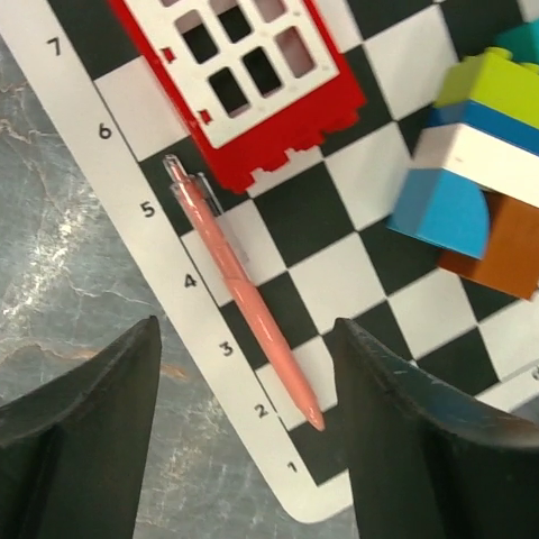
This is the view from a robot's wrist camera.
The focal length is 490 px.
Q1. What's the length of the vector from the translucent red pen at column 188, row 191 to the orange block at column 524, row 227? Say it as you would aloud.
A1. Six inches.

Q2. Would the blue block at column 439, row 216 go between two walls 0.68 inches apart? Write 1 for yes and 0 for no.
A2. 0

